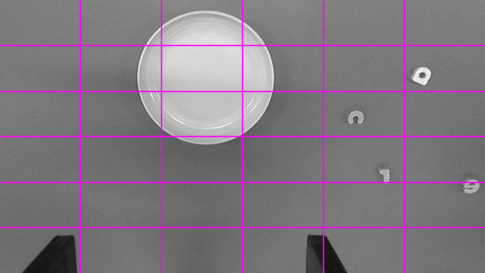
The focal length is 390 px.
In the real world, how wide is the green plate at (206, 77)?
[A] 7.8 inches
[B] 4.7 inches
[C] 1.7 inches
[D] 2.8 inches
A
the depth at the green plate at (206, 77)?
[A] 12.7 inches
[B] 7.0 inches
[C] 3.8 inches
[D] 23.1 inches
D
